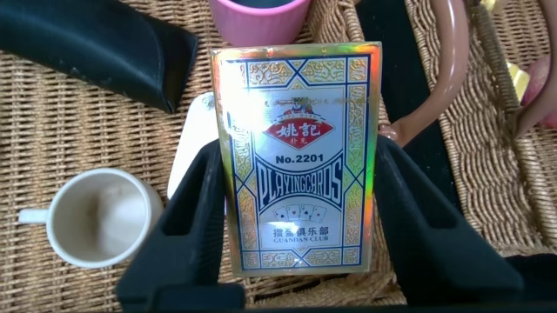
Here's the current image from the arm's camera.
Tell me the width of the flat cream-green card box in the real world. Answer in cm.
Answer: 5.9 cm.
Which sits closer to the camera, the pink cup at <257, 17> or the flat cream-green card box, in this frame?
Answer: The flat cream-green card box.
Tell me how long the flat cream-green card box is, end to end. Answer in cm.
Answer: 9.4 cm.
